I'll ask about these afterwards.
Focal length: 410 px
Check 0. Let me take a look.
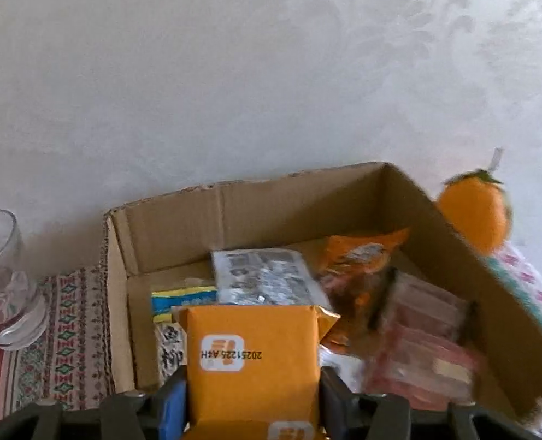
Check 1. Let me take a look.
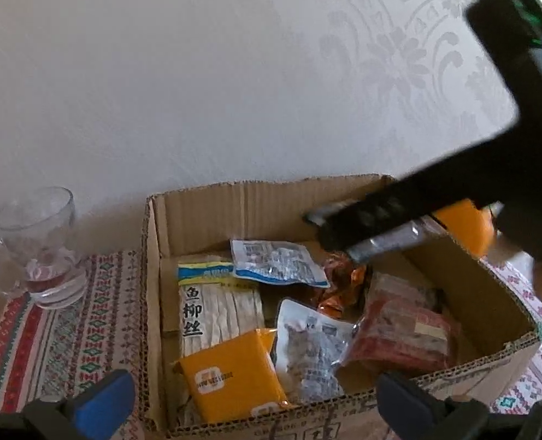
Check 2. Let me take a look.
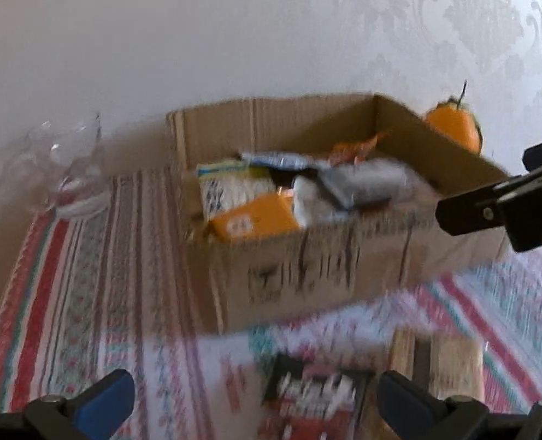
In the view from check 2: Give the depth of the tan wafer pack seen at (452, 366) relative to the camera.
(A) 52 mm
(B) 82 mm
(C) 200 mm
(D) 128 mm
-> (C) 200 mm
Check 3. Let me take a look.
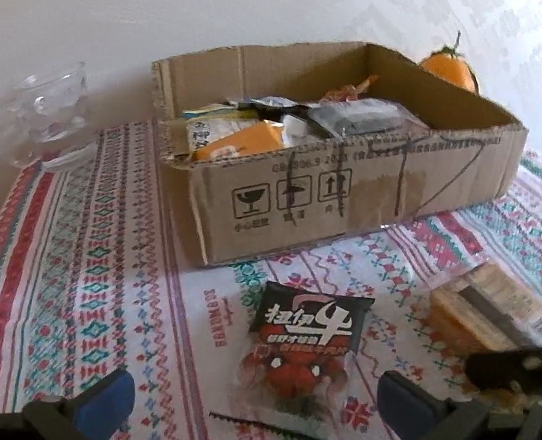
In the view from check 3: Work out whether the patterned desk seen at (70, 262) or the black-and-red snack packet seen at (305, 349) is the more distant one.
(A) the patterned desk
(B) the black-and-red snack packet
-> (A) the patterned desk
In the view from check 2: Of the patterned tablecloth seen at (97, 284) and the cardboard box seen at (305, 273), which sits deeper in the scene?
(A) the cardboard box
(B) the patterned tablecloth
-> (B) the patterned tablecloth
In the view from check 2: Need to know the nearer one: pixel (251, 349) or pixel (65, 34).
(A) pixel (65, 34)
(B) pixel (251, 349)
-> (B) pixel (251, 349)
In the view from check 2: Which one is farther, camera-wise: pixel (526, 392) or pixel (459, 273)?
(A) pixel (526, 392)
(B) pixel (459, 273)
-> (B) pixel (459, 273)
